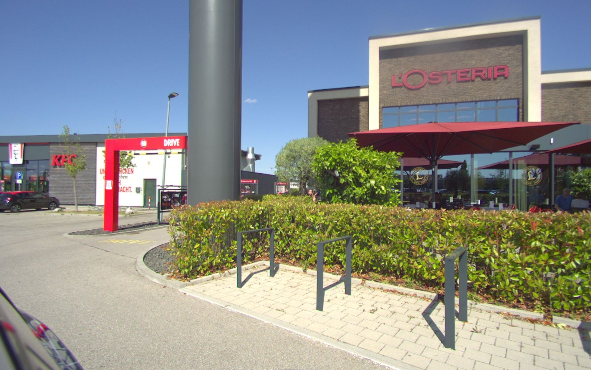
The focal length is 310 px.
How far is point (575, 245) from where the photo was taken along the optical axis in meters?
3.35

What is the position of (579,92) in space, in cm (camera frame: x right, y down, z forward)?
(1363, -417, 1452)

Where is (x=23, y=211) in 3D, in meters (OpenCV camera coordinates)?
(-19.32, 1.89, 22.17)

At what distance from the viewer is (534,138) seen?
7700 mm

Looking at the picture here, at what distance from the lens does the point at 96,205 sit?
26.5m

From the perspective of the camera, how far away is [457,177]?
66.3 feet

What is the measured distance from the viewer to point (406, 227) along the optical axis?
4472 mm

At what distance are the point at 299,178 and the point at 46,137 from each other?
28834 millimetres

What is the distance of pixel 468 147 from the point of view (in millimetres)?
10038

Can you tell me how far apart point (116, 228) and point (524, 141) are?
1312cm

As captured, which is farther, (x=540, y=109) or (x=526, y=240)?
(x=540, y=109)

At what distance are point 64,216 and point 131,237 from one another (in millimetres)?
12934

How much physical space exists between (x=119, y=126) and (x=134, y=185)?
685 centimetres

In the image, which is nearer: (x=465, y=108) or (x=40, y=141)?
(x=465, y=108)

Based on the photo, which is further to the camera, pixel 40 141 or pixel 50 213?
pixel 40 141

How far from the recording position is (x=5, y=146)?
3007 cm

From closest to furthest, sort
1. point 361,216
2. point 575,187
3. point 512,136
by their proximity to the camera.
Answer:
1. point 361,216
2. point 512,136
3. point 575,187

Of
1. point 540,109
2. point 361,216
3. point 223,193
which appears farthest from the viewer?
point 540,109

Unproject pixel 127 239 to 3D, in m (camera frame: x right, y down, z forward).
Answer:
(-5.20, 1.70, 9.76)

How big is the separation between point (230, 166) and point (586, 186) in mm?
12026

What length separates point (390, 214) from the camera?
4658mm

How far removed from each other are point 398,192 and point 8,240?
11.9 metres

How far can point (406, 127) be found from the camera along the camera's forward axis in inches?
291
